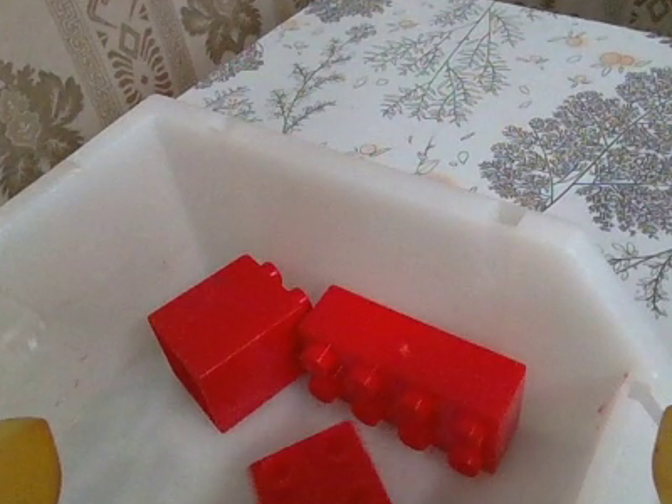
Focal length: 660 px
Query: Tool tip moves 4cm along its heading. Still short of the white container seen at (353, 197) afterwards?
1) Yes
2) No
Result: 1
